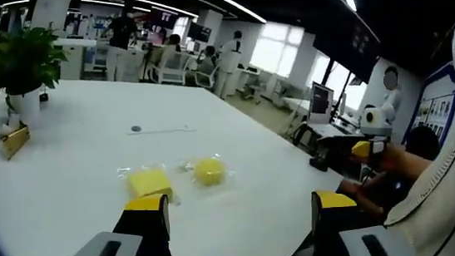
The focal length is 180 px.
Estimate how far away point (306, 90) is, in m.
4.855
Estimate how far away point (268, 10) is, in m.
4.617
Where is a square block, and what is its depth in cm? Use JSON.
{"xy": [148, 183], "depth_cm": 32.3}
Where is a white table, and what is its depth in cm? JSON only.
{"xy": [95, 105], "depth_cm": 56.8}
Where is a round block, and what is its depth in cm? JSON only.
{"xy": [209, 170], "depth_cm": 44.8}
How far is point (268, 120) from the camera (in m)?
3.874
